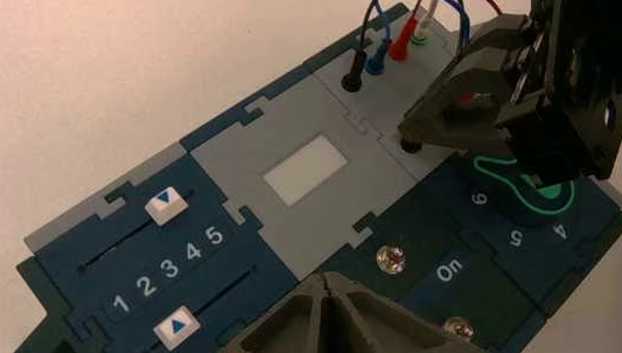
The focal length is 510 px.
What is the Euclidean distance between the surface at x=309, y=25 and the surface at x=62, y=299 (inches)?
12.7 inches.
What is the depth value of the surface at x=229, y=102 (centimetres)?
41.6 centimetres.
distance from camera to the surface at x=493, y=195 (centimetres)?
31.7 centimetres.
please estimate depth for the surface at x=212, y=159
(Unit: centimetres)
29.5 centimetres.
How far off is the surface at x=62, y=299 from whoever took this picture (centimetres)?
24.5 centimetres.
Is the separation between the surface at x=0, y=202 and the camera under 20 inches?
Yes.
